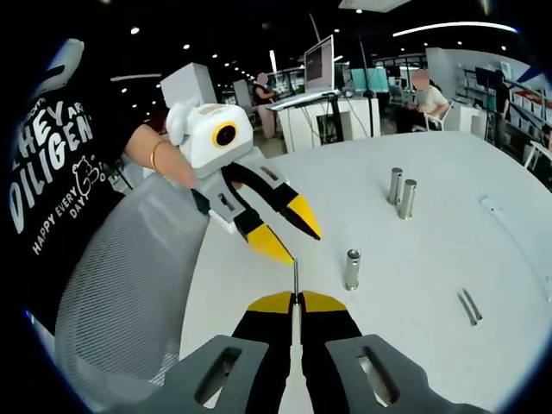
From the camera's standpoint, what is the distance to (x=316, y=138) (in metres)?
1.914

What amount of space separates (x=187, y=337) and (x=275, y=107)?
0.664 meters

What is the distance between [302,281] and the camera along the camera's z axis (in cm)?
21.9

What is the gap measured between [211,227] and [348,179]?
309mm

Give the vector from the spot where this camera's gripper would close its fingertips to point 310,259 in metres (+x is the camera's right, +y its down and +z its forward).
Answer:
(0.028, 0.005, 0.119)

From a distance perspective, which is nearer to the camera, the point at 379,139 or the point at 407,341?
the point at 407,341

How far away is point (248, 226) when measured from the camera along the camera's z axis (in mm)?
164

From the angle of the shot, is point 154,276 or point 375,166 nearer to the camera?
point 154,276

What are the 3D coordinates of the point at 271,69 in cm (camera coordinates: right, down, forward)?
(-45.3, -393.2, 395.6)

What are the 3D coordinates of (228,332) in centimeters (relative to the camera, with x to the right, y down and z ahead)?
(-7.1, 14.7, 17.6)

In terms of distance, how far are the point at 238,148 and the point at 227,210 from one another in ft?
0.218

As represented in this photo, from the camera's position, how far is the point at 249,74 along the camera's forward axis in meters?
3.977

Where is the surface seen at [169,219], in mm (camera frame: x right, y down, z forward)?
(-228, 17, 299)

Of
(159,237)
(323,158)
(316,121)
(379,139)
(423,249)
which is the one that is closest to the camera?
(423,249)

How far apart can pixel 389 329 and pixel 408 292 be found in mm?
52

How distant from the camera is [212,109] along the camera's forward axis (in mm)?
146

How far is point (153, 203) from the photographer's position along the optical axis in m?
0.276

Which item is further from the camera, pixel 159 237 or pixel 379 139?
pixel 379 139

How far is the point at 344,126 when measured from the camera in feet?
6.728

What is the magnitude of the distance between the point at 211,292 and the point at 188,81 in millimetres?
4296

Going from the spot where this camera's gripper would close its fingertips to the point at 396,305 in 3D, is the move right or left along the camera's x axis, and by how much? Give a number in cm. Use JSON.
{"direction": "right", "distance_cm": 11.8}

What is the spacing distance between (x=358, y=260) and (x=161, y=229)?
1.046 feet

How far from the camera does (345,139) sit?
2150 mm

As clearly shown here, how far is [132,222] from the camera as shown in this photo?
0.727 feet

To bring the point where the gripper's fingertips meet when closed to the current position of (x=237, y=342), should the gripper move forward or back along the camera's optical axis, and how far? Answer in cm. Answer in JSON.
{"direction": "back", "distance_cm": 7.3}

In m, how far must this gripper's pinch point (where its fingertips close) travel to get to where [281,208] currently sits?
0.085

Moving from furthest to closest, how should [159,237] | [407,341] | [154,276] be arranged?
[159,237], [154,276], [407,341]
